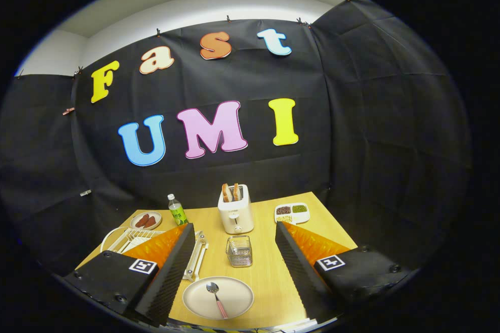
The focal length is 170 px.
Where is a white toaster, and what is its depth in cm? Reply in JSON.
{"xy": [235, 211], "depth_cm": 57.5}
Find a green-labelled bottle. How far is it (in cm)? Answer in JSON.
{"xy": [174, 204], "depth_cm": 66.3}
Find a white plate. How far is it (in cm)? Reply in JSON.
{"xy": [152, 213], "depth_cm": 83.4}
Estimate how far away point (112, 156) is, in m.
0.861
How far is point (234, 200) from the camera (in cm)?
64.4
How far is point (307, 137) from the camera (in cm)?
91.8
